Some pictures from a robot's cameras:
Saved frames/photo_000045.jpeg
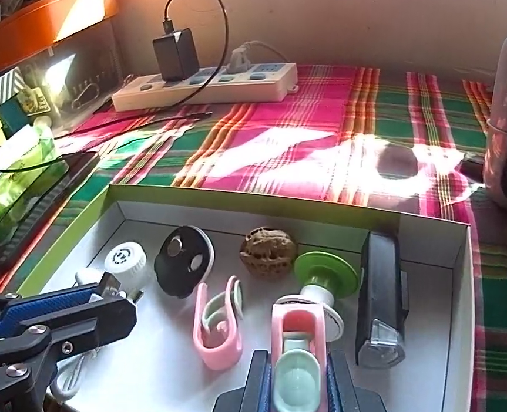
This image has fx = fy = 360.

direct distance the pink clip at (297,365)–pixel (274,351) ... 0.010 meters.
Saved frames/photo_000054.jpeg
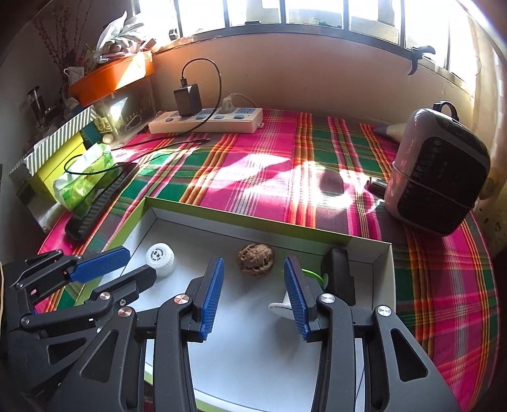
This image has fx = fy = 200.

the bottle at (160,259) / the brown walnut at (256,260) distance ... 0.084 meters.
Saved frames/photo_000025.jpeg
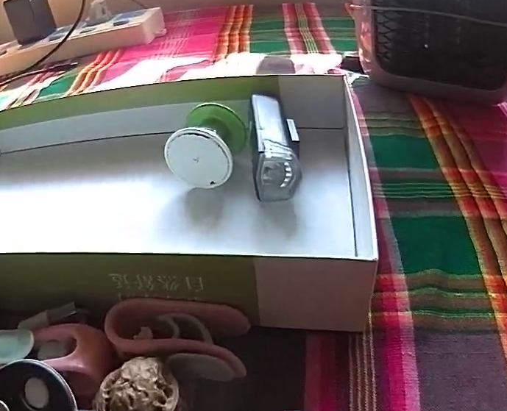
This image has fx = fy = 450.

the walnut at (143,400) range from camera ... 0.111 meters.
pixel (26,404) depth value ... 0.116 meters.
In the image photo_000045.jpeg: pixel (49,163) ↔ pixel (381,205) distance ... 0.326 meters.
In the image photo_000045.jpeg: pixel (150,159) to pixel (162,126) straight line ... 0.078 meters.
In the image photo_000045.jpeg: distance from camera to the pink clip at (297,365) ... 0.099 meters.
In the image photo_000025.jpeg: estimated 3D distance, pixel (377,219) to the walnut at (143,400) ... 0.132 meters.
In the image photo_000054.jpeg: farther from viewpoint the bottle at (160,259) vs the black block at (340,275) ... The bottle.
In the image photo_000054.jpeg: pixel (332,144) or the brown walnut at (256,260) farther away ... Pixel (332,144).
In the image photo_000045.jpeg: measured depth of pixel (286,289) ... 0.191 meters.
